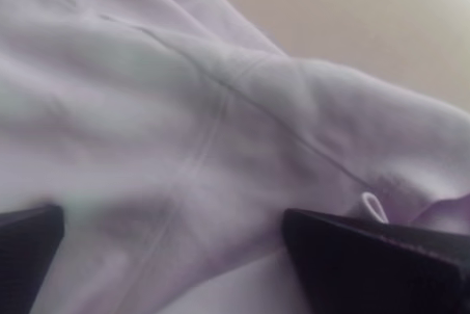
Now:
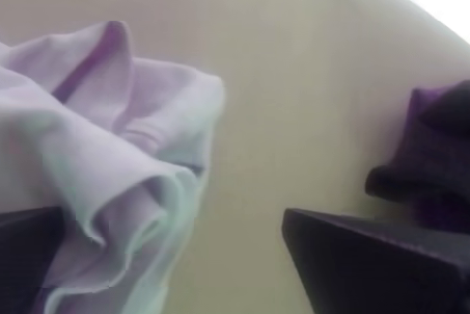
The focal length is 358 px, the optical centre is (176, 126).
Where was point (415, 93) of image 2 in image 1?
out of view
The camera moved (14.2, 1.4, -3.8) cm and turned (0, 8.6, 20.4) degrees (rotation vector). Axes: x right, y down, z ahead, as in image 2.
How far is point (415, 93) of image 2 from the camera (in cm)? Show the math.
In image 1: out of view, so can't triangulate
Depth by eye: about 17.3 cm
